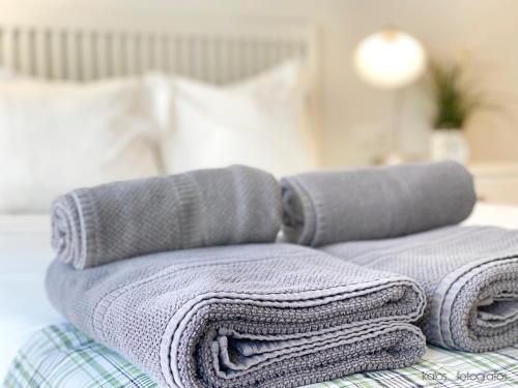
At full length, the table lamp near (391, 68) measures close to 1.7 feet.
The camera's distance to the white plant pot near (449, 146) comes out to 13.6 feet.
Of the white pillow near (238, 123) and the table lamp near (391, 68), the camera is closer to the white pillow.
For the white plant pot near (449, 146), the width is 0.4 feet.
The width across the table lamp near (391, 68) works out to 0.9 feet.
